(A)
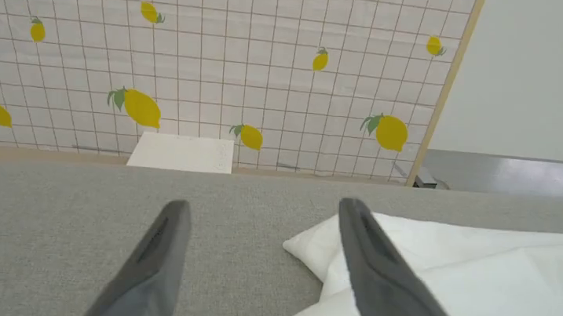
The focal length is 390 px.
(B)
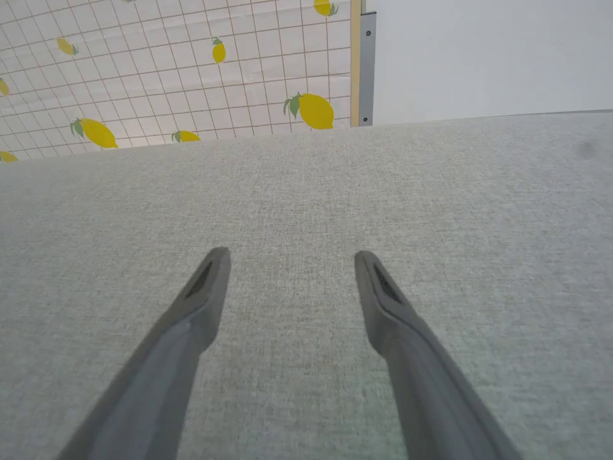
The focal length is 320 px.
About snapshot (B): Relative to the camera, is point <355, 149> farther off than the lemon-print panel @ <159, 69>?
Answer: No
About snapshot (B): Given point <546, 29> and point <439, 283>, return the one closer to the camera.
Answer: point <439, 283>
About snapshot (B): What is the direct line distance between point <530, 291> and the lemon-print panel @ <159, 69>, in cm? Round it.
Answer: 82
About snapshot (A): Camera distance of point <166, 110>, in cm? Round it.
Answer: 89
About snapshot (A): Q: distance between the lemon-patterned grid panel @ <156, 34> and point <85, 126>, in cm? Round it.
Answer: 29
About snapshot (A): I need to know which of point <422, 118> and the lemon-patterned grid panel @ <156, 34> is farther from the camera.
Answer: point <422, 118>
